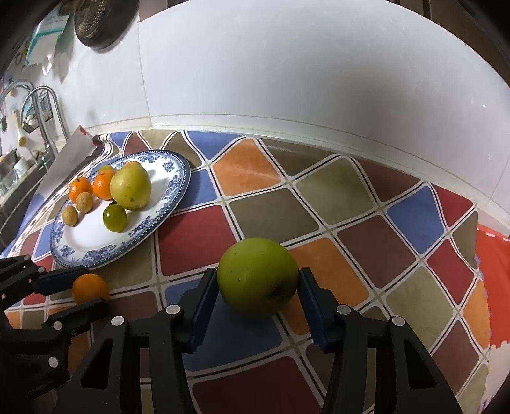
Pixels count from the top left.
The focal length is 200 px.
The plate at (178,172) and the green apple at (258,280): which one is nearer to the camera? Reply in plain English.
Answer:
Comparing the plate at (178,172) and the green apple at (258,280), the smaller distance from the camera belongs to the green apple.
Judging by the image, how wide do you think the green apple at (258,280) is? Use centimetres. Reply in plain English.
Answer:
The real width of the green apple at (258,280) is roughly 4.7 cm.
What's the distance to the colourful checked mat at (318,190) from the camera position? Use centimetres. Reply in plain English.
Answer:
The colourful checked mat at (318,190) is at a depth of 20.4 cm.
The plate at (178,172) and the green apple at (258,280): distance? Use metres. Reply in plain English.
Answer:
Going straight from the plate at (178,172) to the green apple at (258,280) covers 0.179 m.
